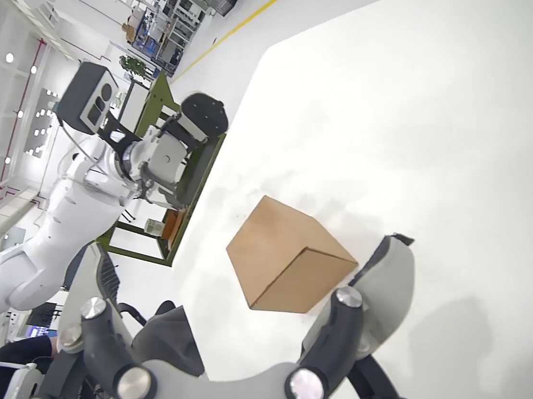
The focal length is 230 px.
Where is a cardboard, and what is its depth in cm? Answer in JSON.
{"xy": [288, 263], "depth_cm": 18.2}
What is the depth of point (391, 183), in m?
0.21
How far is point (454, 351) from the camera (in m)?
0.14
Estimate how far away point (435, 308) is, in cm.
15.9
